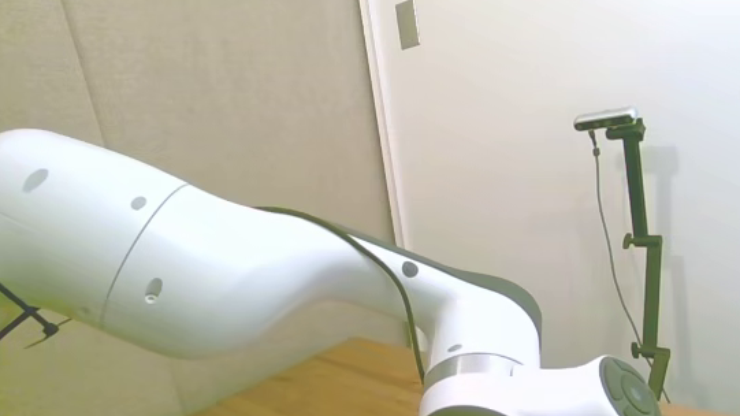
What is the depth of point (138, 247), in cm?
30.1
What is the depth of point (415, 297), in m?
0.450
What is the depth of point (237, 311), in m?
0.329
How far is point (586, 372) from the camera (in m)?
0.386
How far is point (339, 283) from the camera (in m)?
0.428
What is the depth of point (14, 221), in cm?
29.2
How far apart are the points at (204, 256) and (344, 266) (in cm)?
11.9
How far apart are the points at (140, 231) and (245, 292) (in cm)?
6.8
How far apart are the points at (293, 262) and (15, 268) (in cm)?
15.2
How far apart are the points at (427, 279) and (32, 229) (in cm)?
26.4
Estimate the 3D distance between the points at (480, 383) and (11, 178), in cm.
30.6
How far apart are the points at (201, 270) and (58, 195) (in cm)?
8.6
